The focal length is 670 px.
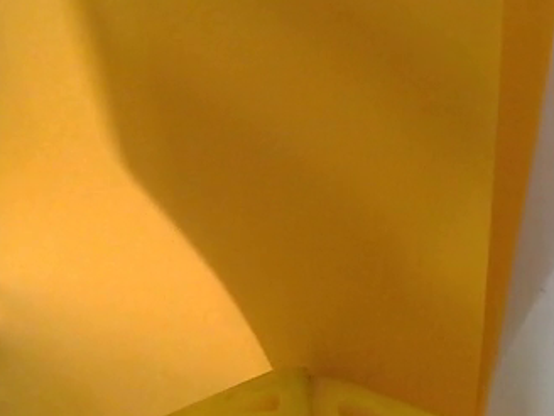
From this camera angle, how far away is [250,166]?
9.9 centimetres

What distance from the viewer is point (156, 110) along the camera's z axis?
0.109m

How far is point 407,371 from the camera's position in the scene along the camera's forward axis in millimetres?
88

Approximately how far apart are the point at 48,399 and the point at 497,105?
0.104 metres

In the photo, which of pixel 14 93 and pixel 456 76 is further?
pixel 14 93

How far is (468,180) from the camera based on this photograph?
3.18 inches

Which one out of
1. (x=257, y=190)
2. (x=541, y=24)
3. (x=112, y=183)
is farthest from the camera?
(x=112, y=183)

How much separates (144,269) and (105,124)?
0.086ft

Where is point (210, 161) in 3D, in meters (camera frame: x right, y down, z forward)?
(-0.010, -0.007, 0.104)

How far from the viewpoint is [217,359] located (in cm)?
10.9

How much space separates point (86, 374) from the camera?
0.129 m

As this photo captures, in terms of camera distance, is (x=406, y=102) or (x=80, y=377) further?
(x=80, y=377)

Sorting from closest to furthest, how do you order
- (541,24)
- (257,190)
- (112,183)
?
(541,24), (257,190), (112,183)

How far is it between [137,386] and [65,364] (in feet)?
0.063

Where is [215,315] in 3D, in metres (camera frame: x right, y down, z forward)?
(-0.010, 0.017, 0.108)

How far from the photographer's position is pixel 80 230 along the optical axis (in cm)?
12.5

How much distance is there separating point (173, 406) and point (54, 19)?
72mm

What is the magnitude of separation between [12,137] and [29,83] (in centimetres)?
1.2

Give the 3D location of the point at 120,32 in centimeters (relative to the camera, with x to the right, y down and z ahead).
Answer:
(-2.6, -3.0, 11.1)

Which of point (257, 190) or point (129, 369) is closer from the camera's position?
point (257, 190)

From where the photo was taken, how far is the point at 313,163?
92 millimetres

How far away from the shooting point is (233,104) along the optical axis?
9.9cm

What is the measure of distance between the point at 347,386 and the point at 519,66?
45 mm
